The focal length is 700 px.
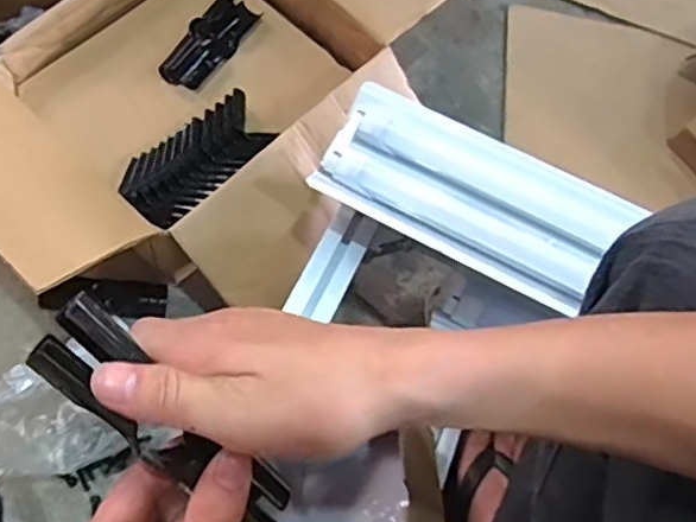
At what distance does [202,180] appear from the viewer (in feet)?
2.250

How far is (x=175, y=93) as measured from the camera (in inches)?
29.42

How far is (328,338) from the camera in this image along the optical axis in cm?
30.4

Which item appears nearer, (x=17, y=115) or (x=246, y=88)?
(x=17, y=115)

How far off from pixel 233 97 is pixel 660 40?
1.972ft

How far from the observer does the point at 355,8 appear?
0.764 meters

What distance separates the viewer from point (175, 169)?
0.685 meters

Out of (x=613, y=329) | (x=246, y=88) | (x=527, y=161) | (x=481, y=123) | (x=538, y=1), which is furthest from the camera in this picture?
(x=538, y=1)

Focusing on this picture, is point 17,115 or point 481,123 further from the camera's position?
point 481,123

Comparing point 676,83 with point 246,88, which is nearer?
point 246,88

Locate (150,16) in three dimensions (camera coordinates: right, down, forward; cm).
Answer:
(-24.1, -29.9, 81.8)

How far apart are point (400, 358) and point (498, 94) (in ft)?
2.298

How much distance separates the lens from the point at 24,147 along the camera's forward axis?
62.3cm

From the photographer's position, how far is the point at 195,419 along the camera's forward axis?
10.90 inches

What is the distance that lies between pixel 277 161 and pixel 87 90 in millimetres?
228

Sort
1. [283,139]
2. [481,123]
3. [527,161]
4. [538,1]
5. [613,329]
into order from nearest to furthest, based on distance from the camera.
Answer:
[613,329]
[527,161]
[283,139]
[481,123]
[538,1]

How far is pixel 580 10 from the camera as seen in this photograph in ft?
3.276

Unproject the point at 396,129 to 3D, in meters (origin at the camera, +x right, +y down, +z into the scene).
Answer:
(0.041, -0.116, 0.622)

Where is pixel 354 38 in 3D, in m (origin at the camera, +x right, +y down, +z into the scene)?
(0.007, -0.252, 0.786)

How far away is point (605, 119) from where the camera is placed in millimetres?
937

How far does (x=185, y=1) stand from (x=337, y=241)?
398 mm

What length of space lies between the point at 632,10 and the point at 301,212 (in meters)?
0.647

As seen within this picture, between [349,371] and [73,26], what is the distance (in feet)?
2.056
